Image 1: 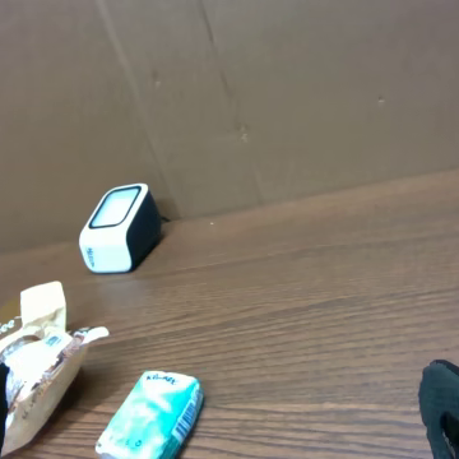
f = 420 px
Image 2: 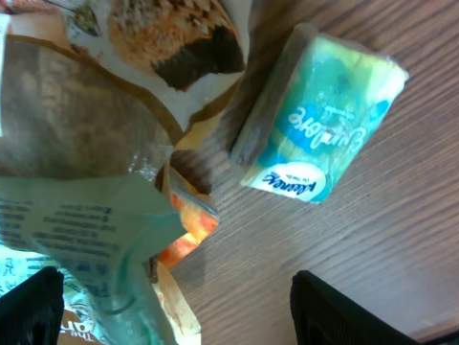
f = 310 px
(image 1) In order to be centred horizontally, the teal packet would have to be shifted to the right.
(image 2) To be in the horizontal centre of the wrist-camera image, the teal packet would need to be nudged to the left.
